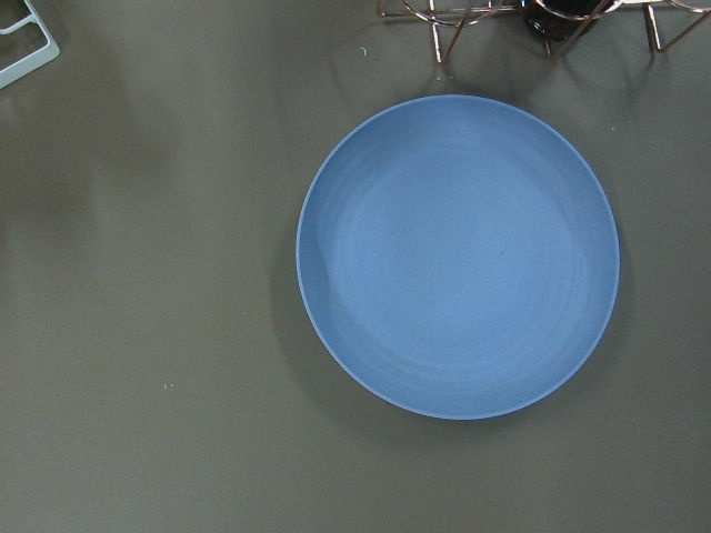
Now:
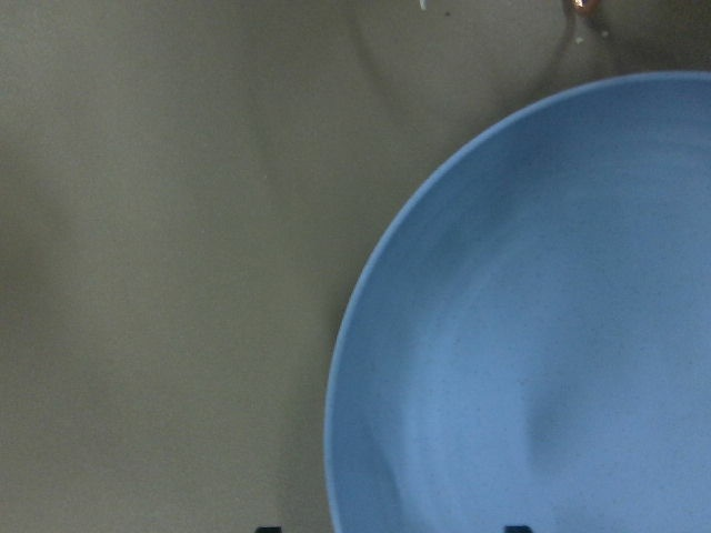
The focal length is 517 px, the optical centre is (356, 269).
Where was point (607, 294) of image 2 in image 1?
[437, 198]
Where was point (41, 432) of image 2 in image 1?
[157, 234]
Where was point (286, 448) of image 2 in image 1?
[277, 254]
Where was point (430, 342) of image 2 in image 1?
[351, 210]
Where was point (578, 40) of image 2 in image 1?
[437, 79]
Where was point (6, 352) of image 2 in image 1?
[143, 194]
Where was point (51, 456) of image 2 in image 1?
[161, 246]
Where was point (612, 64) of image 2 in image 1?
[453, 92]
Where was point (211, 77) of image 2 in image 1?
[259, 75]
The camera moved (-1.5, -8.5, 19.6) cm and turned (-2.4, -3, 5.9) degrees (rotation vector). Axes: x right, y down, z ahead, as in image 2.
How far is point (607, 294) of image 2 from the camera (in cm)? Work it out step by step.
Same point in image 1: (437, 198)
Lens distortion: small
Corrected for the turn = (437, 198) rotated by (2.4, 3, -5.9) degrees = (457, 166)
Shift in x = 457 - 607 = -150 px
Pixels from centre = 457 - 356 = 101 px
Depth = (focal length · move right - pixels from centre · move ahead) / shift = (517 · (-1.5) - 101 · 19.6) / (-150) = (-775.5 - 1979.6) / (-150) = -2755.1 / (-150) = 18.4 cm
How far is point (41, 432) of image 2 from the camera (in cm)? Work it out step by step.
Same point in image 1: (157, 234)
Lens distortion: small
Corrected for the turn = (157, 234) rotated by (2.4, 3, -5.9) degrees = (183, 232)
Shift in y = 232 - 432 = -200 px
Pixels from centre = 232 - 269 = -37 px
Depth = (focal length · move down - pixels from centre · move ahead) / shift = (517 · (-8.5) - (-37) · 19.6) / (-200) = (-4394.5 - (-725.2)) / (-200) = -3669.3 / (-200) = 18.3 cm
